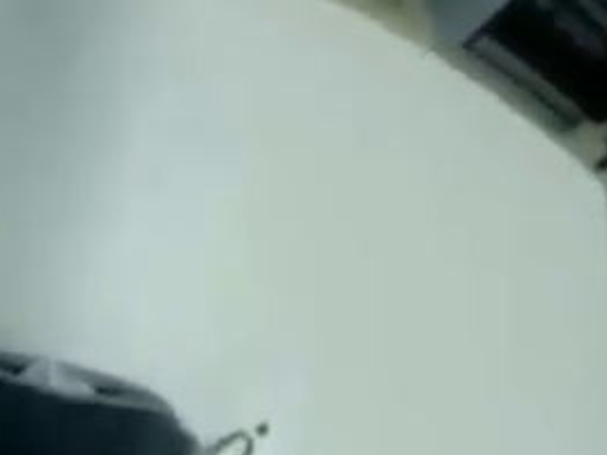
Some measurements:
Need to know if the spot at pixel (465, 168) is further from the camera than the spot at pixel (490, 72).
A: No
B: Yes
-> A
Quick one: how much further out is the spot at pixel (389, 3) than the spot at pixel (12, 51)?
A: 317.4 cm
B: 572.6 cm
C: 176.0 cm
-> C
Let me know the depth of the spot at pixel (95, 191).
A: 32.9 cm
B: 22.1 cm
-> A
